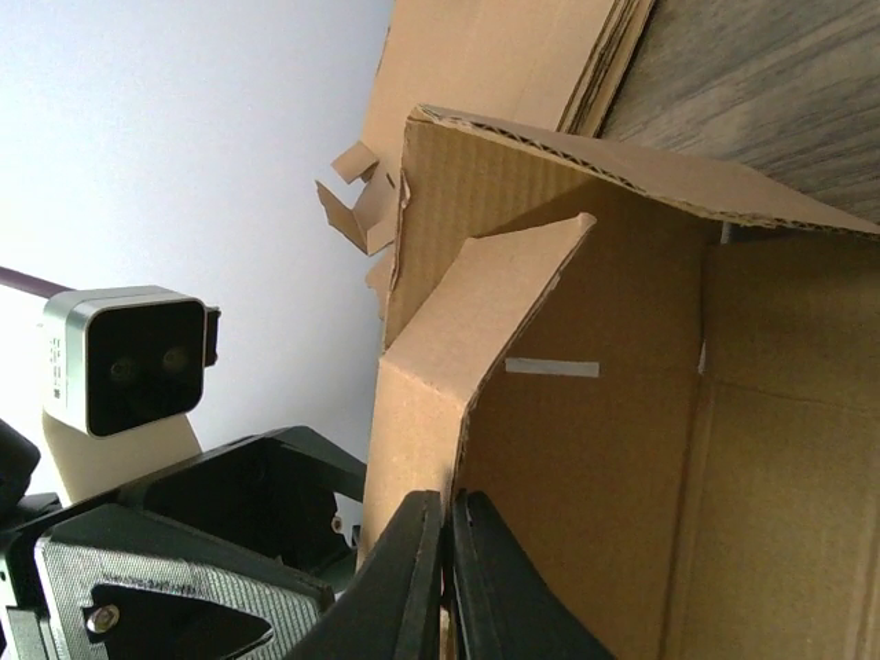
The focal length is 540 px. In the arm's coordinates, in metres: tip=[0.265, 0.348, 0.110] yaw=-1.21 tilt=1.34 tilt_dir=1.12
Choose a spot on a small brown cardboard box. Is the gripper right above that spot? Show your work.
Small brown cardboard box: pixel (689, 495)
Spot straight below the gripper: (847, 525)
Offset right in the picture ≈ -0.044 m
Offset up in the picture ≈ 0.008 m
Picture right, in the arm's axes = (cos(yaw), sin(yaw)) = (cos(-1.21), sin(-1.21)) = (0.353, -0.936)
Picture up, in the arm's axes = (-sin(yaw), cos(yaw)) = (0.936, 0.353)
Move = offset right × picture right + offset up × picture up = -0.044 × (0.353, -0.936) + 0.008 × (0.936, 0.353) = (-0.008, 0.044) m
Goal = tip + move = (0.265, 0.348) + (-0.008, 0.044) = (0.257, 0.392) m
Length of the move = √((-0.008)² + 0.044²) = 0.045 m
Lined up (within 0.02 m)? 0.045 ≥ 0.02, so no
